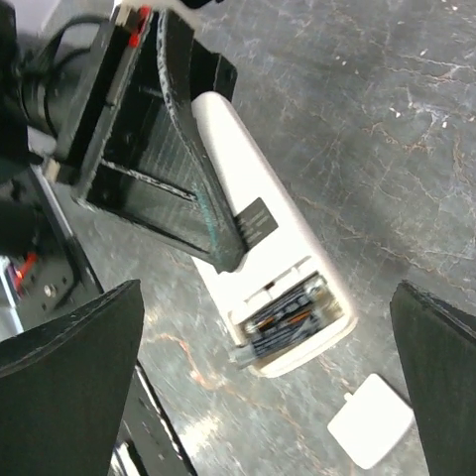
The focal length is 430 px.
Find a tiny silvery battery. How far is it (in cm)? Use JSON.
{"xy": [281, 297], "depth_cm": 17.9}
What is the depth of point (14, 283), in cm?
47.0
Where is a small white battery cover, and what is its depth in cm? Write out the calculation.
Pixel: (368, 426)
Edges: (343, 449), (397, 395)
Span in pixels = sqrt((397 - 343)**2 + (449 - 395)**2) = 76 px
Actual span ~ 4.8 cm
Distance = focal length * actual span / span in pixels = 430 * 4.8 / 76 = 27.2 cm
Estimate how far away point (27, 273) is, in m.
0.45
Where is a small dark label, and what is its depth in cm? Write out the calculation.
Pixel: (254, 220)
Edges: (240, 233), (270, 212)
Span in pixels = sqrt((270 - 240)**2 + (233 - 212)**2) = 37 px
Actual span ~ 1.6 cm
Distance = focal length * actual span / span in pixels = 430 * 1.6 / 37 = 18.6 cm
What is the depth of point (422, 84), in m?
0.28
